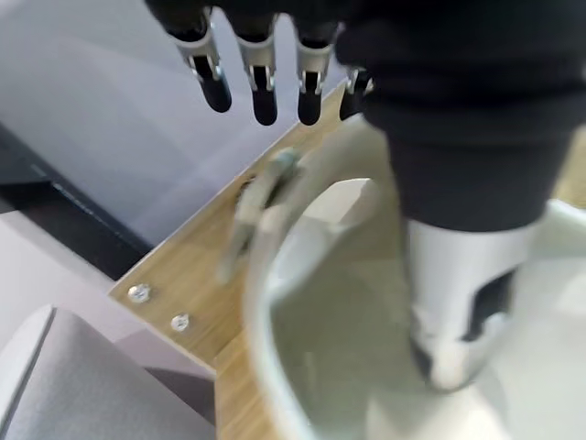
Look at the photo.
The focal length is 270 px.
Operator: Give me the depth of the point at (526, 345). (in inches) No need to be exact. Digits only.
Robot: 3
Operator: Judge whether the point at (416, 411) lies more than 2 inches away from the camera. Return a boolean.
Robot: True
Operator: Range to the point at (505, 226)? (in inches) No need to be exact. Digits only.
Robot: 2
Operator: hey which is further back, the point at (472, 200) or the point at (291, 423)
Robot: point at (291, 423)
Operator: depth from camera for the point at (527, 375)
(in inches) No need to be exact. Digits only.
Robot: 3
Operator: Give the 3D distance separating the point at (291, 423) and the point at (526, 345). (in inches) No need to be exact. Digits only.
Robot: 3
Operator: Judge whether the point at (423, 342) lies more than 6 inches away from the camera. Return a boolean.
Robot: False
